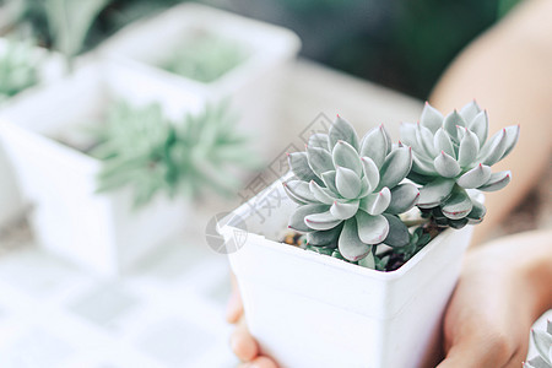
From the background succulent plant at x=169, y=152, how far is the green succulent rosette at x=351, y=190? Round it. Tell me briefly. Answer: approx 11 in
Going by depth from the camera, is the background succulent plant at x=169, y=152 the nearer one relative to the green succulent rosette at x=351, y=190? Answer yes or no. Answer: No
depth of pixel x=10, y=174
Round it. Answer in a sentence. Answer: The depth is 26 in.
